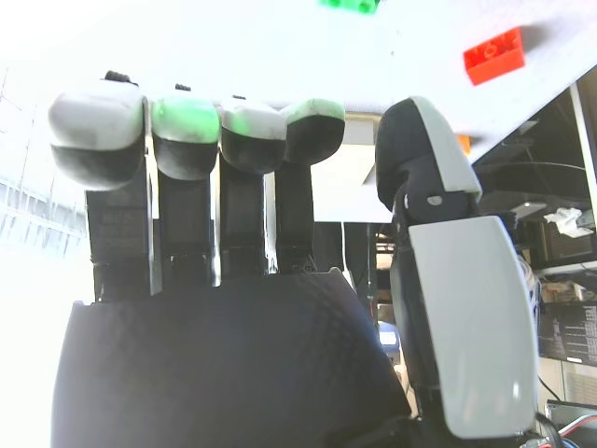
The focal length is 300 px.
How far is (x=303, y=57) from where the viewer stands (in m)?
0.196

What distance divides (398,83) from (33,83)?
28.1 cm

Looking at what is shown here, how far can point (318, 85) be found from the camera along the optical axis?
0.729 feet

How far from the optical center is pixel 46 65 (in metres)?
0.203

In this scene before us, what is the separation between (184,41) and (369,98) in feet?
0.457

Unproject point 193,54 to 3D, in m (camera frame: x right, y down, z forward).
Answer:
(-0.072, -0.125, 0.194)

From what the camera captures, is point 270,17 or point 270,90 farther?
point 270,90

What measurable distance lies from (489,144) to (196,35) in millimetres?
274

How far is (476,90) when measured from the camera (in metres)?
0.219

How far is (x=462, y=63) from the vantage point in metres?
0.194

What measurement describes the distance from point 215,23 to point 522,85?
0.220m

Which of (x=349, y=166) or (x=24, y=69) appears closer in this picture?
(x=24, y=69)

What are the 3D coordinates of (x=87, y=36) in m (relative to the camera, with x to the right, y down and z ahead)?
(-0.137, -0.131, 0.180)

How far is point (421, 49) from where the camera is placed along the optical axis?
0.609ft

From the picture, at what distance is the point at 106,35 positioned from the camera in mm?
178

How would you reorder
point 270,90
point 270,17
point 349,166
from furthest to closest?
point 349,166 > point 270,90 > point 270,17

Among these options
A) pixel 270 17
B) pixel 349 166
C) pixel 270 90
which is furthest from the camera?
pixel 349 166

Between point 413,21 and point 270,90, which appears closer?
point 413,21

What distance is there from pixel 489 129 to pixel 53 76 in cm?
36.4

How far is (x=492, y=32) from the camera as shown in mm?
171

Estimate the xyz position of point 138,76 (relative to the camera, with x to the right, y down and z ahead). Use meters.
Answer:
(-0.120, -0.122, 0.213)

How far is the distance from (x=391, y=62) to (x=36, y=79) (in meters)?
0.263

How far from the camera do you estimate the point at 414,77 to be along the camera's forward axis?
0.685 feet
